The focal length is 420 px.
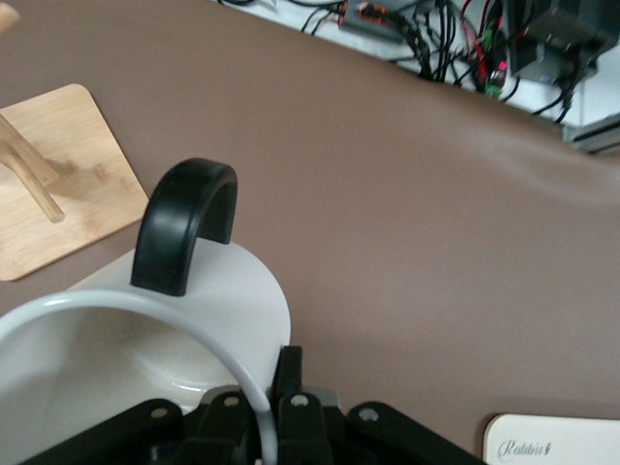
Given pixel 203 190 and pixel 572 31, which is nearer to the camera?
pixel 203 190

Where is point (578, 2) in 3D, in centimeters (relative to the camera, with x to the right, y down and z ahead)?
(36.4, -31.1, 56.0)

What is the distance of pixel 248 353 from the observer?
11.7cm

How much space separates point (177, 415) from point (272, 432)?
2.6cm

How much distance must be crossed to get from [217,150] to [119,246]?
15.5 centimetres

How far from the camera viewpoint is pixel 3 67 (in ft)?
1.400

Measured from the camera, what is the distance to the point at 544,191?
63.3 cm

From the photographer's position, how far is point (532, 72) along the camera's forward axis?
25.20 inches

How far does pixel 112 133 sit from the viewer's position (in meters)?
0.453

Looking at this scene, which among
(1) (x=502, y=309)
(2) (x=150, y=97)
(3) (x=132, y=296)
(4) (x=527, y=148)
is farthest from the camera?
(4) (x=527, y=148)

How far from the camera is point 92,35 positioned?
0.458 m

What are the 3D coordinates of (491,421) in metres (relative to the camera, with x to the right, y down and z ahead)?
(0.239, 0.249, 0.549)

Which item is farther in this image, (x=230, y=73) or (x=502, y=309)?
(x=502, y=309)

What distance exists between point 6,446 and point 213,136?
40.2cm

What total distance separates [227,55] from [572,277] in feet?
1.929

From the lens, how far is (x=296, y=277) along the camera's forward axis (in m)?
0.497

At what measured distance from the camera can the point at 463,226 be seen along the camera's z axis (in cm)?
58.0
